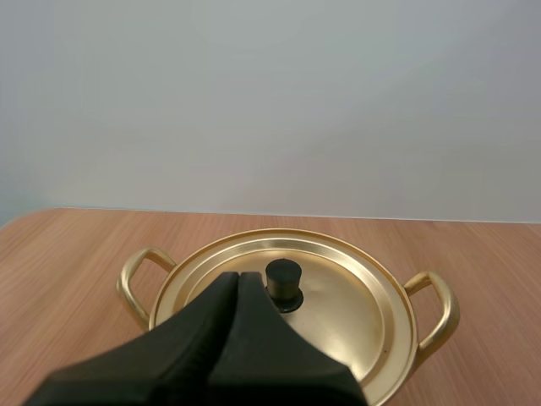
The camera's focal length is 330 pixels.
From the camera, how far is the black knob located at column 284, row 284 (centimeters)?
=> ~19.8cm.
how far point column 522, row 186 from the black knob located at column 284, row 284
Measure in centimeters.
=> ~38.9cm.
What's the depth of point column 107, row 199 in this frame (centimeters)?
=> ~44.3cm.
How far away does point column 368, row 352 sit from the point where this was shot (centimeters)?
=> ~18.7cm.
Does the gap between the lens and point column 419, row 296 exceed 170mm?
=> Yes.
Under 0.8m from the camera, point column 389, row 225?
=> Yes.
